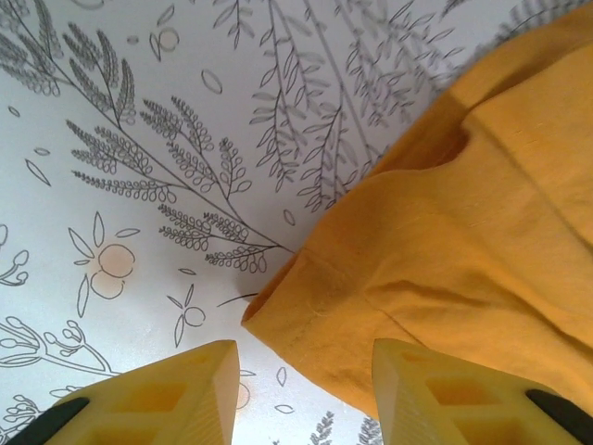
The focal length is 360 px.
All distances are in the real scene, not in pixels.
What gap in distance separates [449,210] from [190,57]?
9.3 centimetres

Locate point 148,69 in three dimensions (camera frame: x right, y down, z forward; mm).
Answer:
(-44, -45, 104)

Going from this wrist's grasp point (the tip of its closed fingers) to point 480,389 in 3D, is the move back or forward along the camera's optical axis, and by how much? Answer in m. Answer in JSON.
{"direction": "back", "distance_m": 0.025}

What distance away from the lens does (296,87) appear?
0.112m

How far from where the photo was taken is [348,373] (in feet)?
0.396

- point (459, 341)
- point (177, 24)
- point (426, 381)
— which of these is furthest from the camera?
point (459, 341)

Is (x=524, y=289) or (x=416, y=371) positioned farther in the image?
(x=524, y=289)

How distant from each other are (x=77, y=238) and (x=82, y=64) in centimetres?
5.0

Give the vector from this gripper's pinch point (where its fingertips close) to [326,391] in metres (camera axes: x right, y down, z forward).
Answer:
(0.007, 0.023, 0.028)

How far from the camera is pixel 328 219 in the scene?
0.115 metres

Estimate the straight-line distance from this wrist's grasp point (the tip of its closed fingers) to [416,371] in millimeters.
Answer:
31

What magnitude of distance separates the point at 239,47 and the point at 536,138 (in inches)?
3.96

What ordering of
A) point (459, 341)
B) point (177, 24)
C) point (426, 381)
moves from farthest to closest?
point (459, 341) → point (177, 24) → point (426, 381)

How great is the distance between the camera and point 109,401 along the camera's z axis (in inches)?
2.50

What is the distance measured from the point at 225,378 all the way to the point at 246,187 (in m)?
0.057

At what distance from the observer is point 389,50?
11.5 centimetres

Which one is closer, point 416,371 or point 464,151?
point 416,371

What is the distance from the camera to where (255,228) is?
11.5cm

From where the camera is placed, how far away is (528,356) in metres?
0.131

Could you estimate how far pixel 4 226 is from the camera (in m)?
0.104

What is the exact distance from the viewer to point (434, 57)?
11.7cm

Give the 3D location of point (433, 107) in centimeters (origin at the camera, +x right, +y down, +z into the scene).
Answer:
(4.4, -3.8, 11.8)

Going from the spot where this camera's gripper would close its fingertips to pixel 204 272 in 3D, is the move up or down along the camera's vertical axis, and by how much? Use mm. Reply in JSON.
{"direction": "up", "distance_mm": 19}

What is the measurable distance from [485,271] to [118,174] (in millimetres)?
124

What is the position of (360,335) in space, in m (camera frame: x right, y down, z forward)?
(0.020, 0.037, 0.120)

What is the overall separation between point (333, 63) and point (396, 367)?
0.292 feet

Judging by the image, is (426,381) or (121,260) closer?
(426,381)
